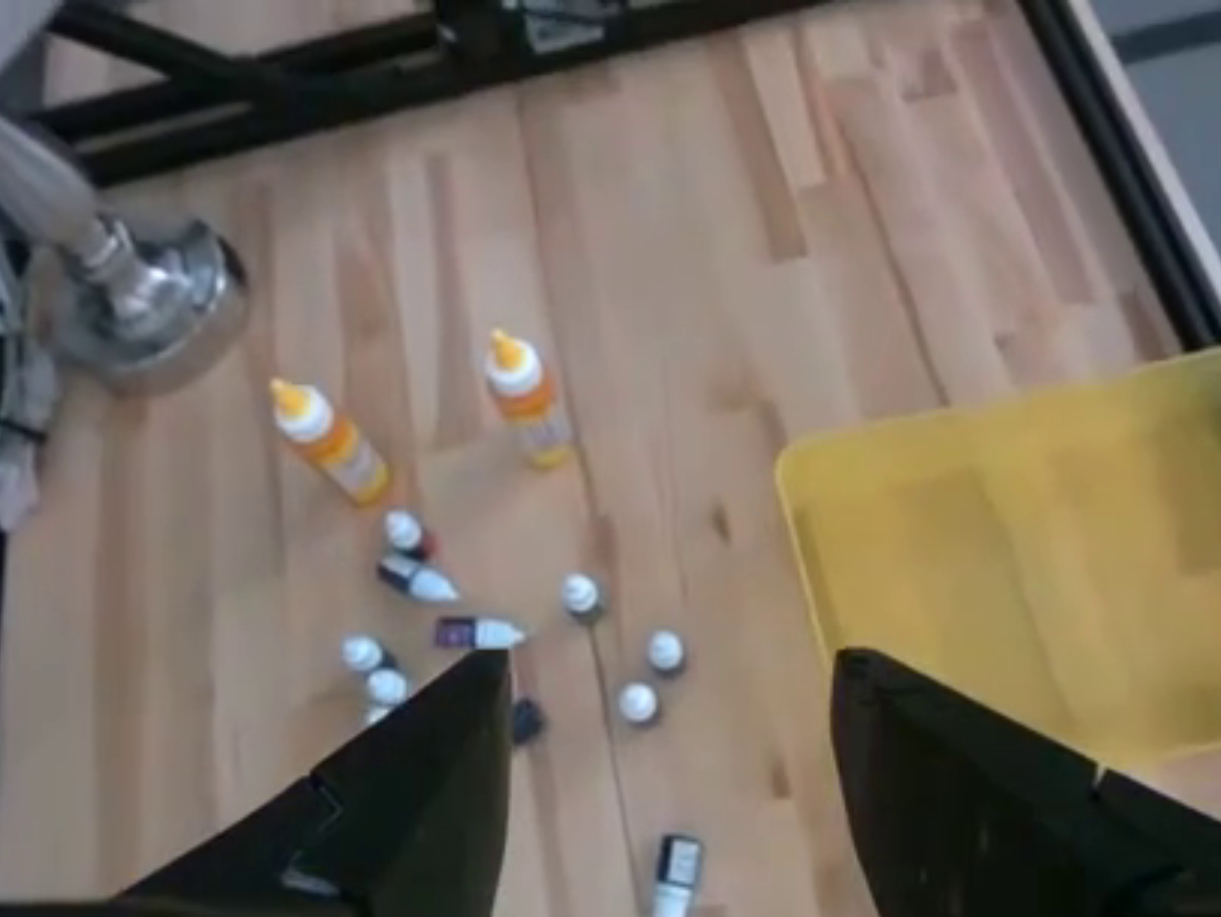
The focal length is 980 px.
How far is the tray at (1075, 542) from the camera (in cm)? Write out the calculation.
Actual size ≈ 18.8 cm
Edge pixels: (1070, 390), (1149, 758)
Size in the image = √((1149 − 1070)² + (758 − 390)²) = 376 px
Depth = focal length × actual size / size in the image = 980 × 18.8 / 376 = 49.0 cm
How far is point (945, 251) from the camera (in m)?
0.600
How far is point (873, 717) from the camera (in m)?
0.099
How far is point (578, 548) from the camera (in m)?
0.564
